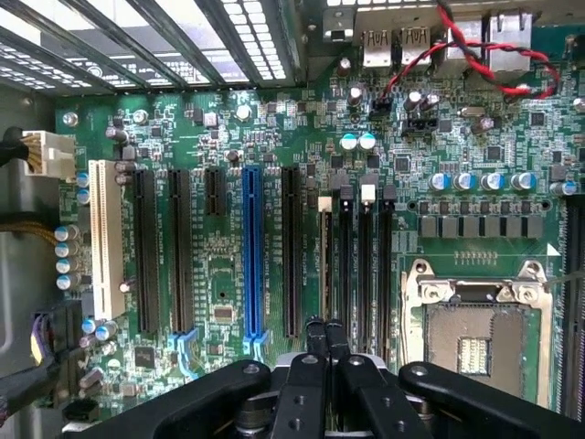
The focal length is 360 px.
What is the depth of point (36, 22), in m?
0.12
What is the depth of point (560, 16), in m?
0.16
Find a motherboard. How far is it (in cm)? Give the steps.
Location: (236, 215)
Edge pixels: (63, 227), (567, 218)
Size in pixels = sqrt((567 - 63)**2 + (227 - 218)**2) = 504 px
True size ~ 26.7 cm
Depth = focal length * true size / size in pixels = 360 * 26.7 / 504 = 19.1 cm
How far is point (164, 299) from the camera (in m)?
0.20
